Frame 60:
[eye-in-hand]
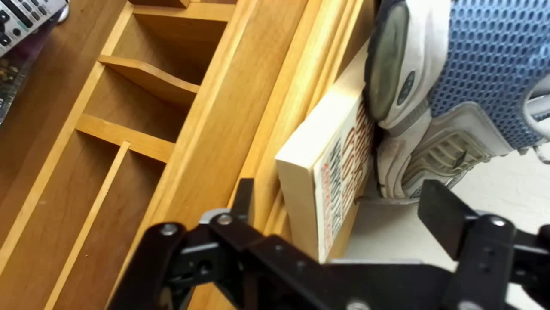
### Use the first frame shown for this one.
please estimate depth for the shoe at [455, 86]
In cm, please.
17.0

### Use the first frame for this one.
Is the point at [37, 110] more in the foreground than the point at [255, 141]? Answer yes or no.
No.

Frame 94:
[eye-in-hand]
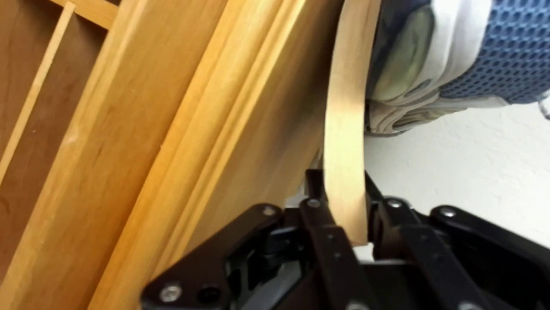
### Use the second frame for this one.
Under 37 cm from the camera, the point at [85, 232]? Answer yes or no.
Yes.

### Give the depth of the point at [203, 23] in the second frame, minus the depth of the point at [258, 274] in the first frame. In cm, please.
7.3

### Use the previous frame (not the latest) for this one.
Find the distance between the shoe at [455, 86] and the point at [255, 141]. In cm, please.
11.9

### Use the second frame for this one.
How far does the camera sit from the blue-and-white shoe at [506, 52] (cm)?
13.8

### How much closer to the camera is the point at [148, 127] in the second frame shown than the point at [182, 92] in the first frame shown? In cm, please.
15.5

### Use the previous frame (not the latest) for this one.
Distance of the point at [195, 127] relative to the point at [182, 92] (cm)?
15.5

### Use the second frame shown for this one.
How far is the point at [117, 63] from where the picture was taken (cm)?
14.4

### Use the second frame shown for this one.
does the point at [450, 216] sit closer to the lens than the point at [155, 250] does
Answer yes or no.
Yes.

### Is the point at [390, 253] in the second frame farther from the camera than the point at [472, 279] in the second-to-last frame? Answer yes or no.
Yes.

